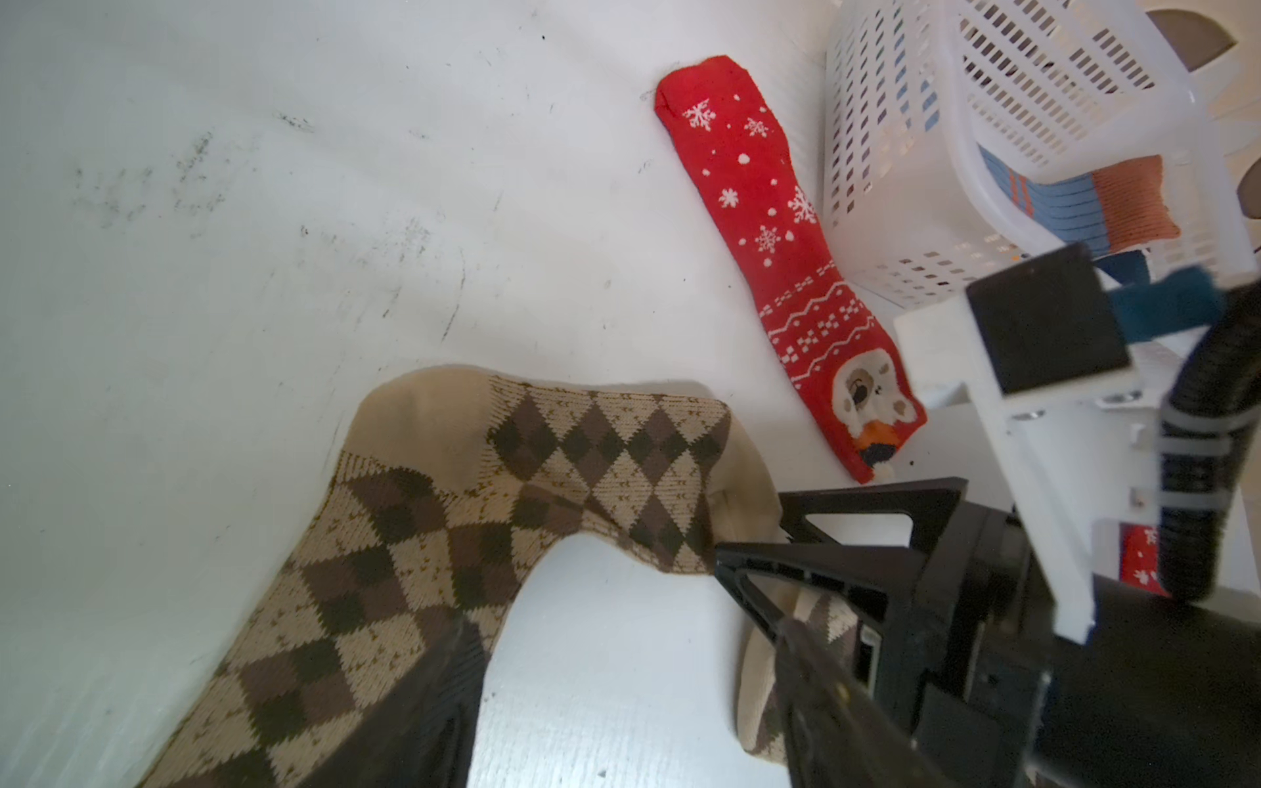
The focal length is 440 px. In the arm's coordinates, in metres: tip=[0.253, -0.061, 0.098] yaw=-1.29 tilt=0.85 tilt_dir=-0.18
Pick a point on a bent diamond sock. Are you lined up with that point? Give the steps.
Bent diamond sock: pixel (546, 463)
Spot straight below the gripper: (526, 588)
Offset right in the picture ≈ 0.005 m
Offset up in the picture ≈ 0.044 m
Picture right, in the arm's axes = (cos(yaw), sin(yaw)) = (cos(-1.29), sin(-1.29)) = (0.277, -0.961)
Picture up, in the arm's axes = (-sin(yaw), cos(yaw)) = (0.961, 0.277)
Move = offset right × picture right + offset up × picture up = 0.005 × (0.277, -0.961) + 0.044 × (0.961, 0.277) = (0.044, 0.007) m
New position = tip + move = (0.253, -0.061) + (0.044, 0.007) = (0.297, -0.054) m
Length of the move = √(0.044² + 0.007²) = 0.045 m
Lined up (within 0.02 m)? 0.045 ≥ 0.02, so no
